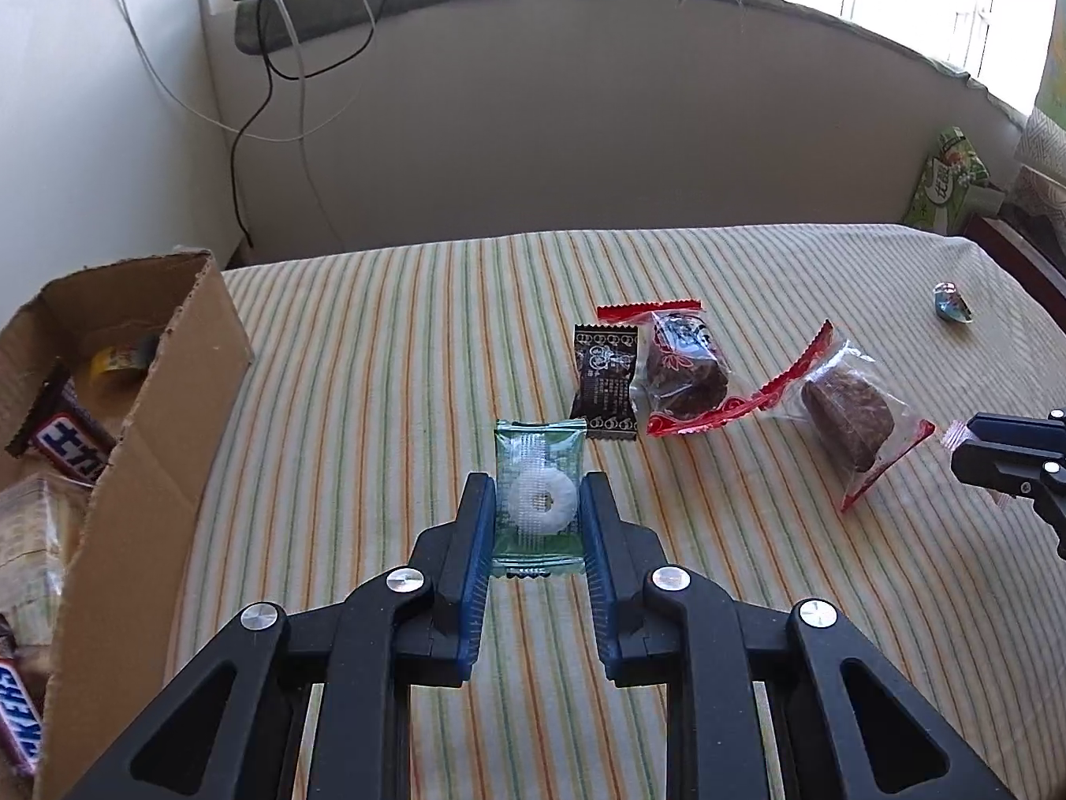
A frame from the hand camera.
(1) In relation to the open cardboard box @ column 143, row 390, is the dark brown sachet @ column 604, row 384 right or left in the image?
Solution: right
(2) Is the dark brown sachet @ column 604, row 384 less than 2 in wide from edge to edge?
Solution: yes
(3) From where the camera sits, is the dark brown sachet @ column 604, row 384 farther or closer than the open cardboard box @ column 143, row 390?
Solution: farther
